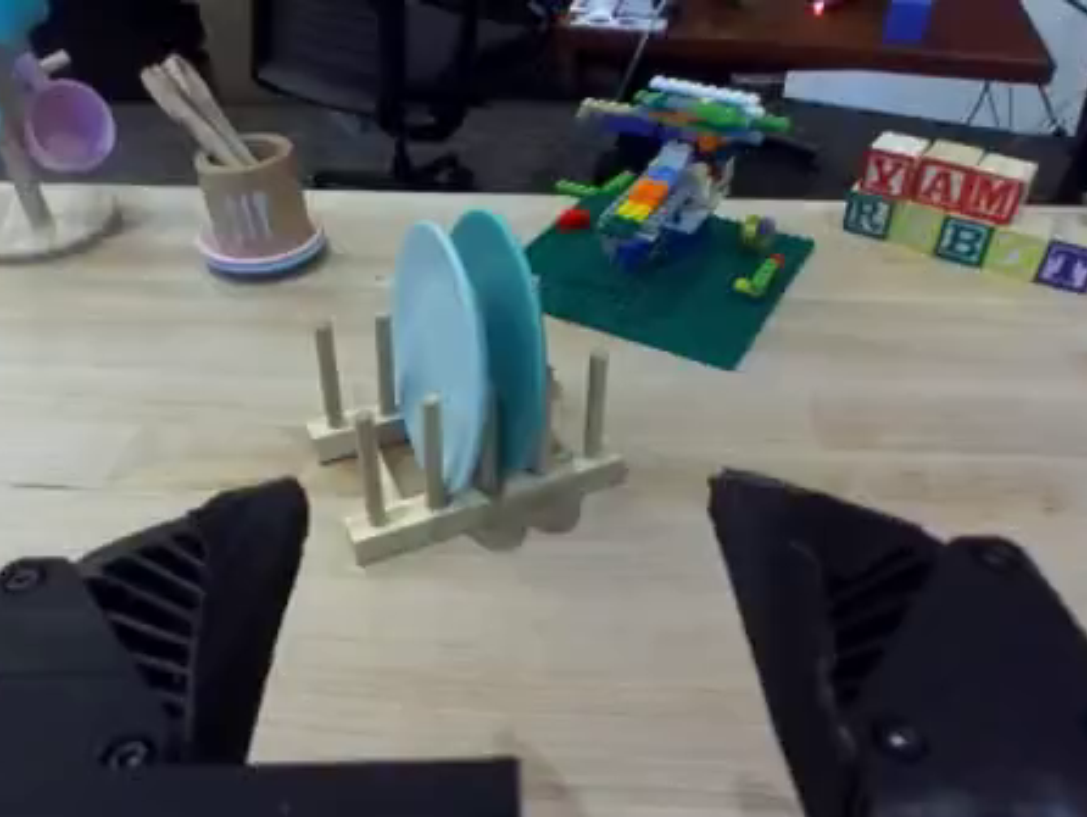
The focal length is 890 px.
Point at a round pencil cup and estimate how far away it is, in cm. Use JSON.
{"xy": [262, 228], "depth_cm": 53.3}
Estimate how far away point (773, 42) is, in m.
1.23
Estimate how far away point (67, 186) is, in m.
0.63
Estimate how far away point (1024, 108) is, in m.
2.69
